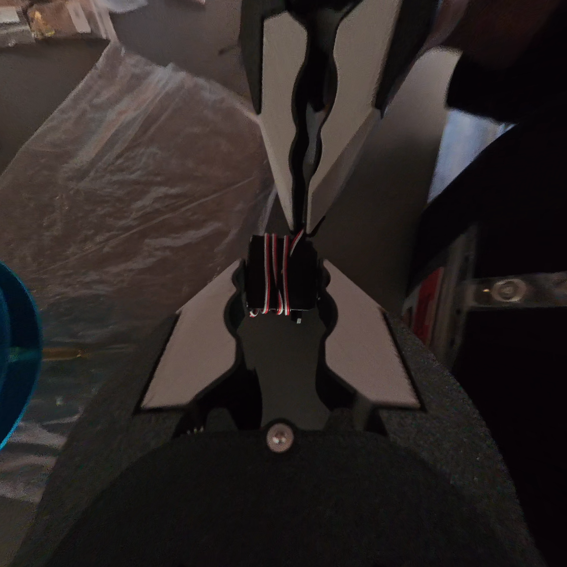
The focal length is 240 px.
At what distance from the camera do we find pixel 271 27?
11.5 cm

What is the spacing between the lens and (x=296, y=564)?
0.037 m

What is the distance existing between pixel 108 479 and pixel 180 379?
0.078 feet

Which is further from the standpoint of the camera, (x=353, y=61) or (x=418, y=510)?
(x=353, y=61)

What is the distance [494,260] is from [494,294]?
2.8cm

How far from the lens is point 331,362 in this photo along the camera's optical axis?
0.073 meters

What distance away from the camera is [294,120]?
118 millimetres

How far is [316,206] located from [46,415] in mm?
188

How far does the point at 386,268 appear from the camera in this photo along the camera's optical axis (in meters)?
0.207

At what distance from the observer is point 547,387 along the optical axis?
0.391 feet

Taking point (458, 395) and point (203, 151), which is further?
point (203, 151)

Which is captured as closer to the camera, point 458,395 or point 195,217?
point 458,395

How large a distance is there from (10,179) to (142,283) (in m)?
0.113

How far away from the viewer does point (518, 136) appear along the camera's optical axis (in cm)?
17.4

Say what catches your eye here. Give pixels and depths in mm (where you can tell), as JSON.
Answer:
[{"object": "small black servo", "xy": [260, 276], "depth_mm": 130}, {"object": "clear screwed bracket", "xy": [506, 290]}]

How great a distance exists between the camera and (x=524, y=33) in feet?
0.561

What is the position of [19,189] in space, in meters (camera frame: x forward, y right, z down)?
(0.160, -0.178, -0.063)

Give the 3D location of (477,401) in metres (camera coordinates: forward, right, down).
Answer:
(0.129, 0.106, 0.064)
